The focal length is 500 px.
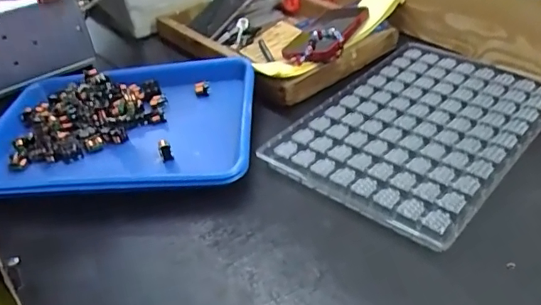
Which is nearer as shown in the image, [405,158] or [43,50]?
[405,158]

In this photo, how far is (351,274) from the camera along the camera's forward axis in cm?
45.5

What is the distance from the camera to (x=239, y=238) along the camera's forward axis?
1.654 feet

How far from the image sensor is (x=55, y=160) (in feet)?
2.049

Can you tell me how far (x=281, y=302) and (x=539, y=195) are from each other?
28.4 cm

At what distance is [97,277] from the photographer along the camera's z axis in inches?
19.09

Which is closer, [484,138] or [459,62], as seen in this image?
[484,138]

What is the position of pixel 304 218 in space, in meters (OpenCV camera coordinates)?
(0.036, 0.069, 0.518)

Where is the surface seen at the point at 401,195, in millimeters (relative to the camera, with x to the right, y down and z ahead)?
(135, 45, 506)

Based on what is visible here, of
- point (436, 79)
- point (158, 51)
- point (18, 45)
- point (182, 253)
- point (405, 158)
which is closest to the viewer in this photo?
point (182, 253)

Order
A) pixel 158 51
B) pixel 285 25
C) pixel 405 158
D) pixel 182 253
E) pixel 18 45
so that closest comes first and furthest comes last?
1. pixel 182 253
2. pixel 405 158
3. pixel 18 45
4. pixel 285 25
5. pixel 158 51

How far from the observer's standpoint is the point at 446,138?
0.573 metres

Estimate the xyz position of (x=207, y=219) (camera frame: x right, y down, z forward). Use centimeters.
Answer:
(-6.7, 7.2, 54.1)

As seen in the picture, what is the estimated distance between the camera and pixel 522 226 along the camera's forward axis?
466 mm

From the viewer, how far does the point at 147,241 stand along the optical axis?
1.686ft

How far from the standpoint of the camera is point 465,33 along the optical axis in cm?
74.3

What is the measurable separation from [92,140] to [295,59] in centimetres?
29.0

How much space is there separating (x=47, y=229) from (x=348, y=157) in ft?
1.126

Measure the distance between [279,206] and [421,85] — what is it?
0.286m

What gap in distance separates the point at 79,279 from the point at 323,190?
0.260 m

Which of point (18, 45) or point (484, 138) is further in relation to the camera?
point (18, 45)

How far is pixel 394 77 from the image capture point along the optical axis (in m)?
0.695

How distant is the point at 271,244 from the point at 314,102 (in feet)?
0.798
